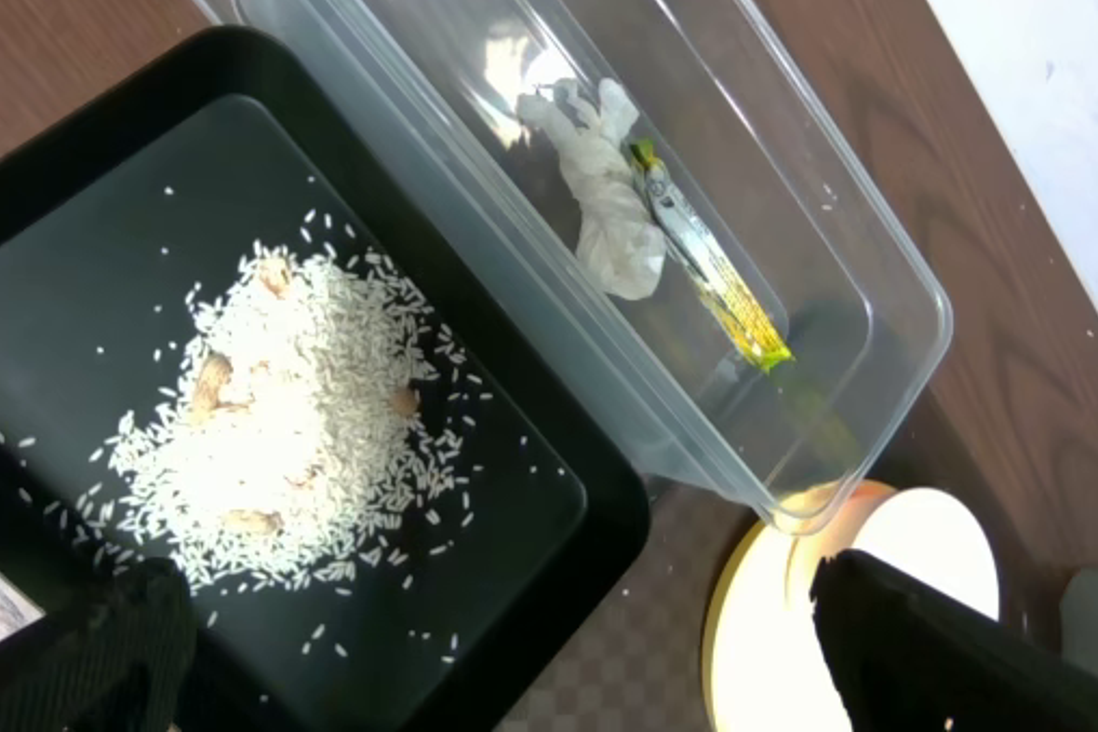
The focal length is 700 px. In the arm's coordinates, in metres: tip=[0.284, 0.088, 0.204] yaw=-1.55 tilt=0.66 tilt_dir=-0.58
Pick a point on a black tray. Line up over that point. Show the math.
Black tray: at (24, 275)
Spot straight below the gripper: (287, 459)
Error right in the image ≈ -0.097 m
Error up in the image ≈ 0.069 m
Image right, in the arm's axes = (cos(yaw), sin(yaw)) = (cos(-1.55), sin(-1.55)) = (0.021, -1.000)
Image up, in the arm's axes = (-sin(yaw), cos(yaw)) = (1.000, 0.021)
Move = error right × image right + error up × image up = -0.097 × (0.021, -1.000) + 0.069 × (1.000, 0.021) = (0.067, 0.098) m
Goal = tip + move = (0.284, 0.088) + (0.067, 0.098) = (0.351, 0.186) m
Length of the move = √(0.067² + 0.098²) = 0.119 m
Lined up before moving (within 0.02 m)? 0.119 ≥ 0.02, so no
